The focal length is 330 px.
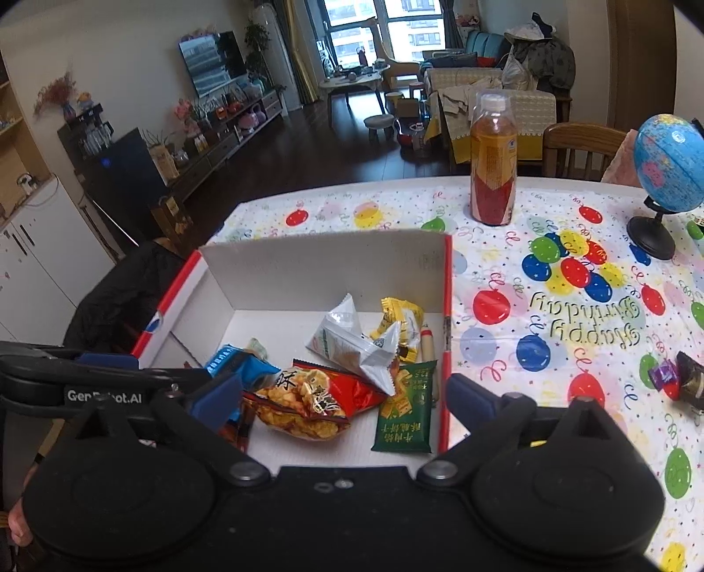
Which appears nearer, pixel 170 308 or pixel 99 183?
pixel 170 308

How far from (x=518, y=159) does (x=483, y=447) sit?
2095 mm

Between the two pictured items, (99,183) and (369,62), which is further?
(369,62)

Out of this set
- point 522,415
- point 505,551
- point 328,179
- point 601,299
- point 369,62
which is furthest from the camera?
point 369,62

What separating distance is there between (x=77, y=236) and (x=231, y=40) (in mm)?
3304

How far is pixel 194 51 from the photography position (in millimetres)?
2455

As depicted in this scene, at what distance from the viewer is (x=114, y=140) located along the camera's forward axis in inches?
70.66

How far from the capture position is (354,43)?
12.007 ft

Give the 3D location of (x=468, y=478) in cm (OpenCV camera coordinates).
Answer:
(2.4, 3.5, 5.4)

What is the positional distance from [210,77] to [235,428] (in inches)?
152.57

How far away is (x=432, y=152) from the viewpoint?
2.217 meters

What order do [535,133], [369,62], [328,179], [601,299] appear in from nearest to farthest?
[601,299]
[535,133]
[328,179]
[369,62]

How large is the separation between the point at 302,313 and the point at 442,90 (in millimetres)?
1739

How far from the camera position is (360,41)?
3620 mm

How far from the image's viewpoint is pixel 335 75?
3.119m

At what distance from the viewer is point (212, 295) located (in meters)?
0.381

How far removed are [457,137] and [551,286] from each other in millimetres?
1680

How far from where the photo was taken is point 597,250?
35.4cm

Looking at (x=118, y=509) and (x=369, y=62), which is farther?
(x=369, y=62)

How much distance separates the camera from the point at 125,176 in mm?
1708

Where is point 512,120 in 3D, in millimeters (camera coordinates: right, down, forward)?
(210, -226, 329)

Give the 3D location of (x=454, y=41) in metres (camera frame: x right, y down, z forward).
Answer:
(1.478, -3.506, 3.236)

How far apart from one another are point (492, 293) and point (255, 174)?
272.3 cm
